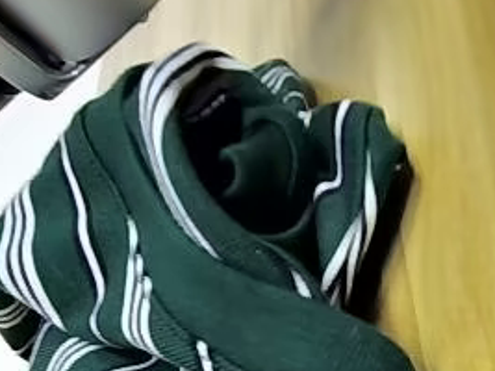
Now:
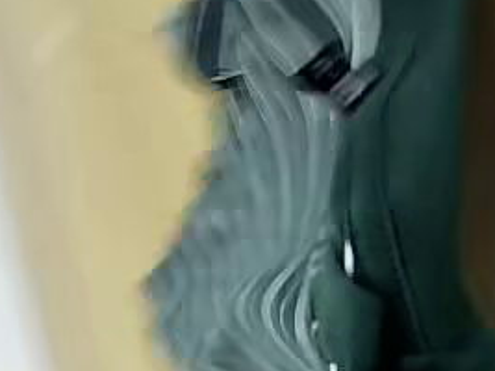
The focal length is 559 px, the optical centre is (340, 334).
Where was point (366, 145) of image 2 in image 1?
moved
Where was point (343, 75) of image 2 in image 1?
moved
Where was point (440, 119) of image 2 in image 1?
moved
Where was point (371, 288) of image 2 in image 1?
moved
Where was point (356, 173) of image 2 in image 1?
moved
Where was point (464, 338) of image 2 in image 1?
on the gripper
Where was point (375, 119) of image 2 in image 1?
moved
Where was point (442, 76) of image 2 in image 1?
moved
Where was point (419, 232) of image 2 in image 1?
moved
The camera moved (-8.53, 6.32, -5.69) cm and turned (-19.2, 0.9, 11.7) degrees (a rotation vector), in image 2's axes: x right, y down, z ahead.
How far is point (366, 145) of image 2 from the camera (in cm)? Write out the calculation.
In image 1: it moved, so can't triangulate
Estimated depth ≈ 10.4 cm
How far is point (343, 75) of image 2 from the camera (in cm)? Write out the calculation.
In image 1: it moved, so can't triangulate
Estimated depth ≈ 11.2 cm
